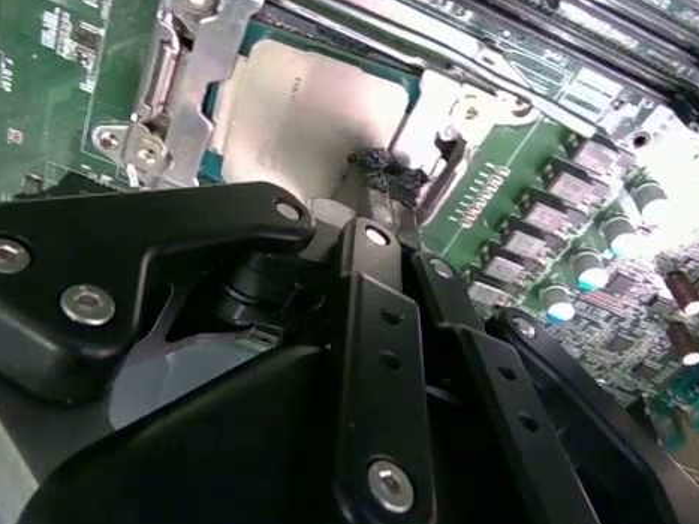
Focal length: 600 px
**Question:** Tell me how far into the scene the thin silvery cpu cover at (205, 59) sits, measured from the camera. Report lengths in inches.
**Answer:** Roughly 5.3in from the viewpoint.

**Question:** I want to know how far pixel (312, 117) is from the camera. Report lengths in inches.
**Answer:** Maybe 5.6in.

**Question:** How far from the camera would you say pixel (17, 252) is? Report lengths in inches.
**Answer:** I'd estimate 2.9in.

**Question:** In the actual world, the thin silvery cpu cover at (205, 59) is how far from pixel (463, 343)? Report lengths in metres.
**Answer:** 0.088m or so.

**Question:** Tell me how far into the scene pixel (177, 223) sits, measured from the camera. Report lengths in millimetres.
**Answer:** 94mm, roughly.

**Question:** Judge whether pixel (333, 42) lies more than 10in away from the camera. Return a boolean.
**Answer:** false

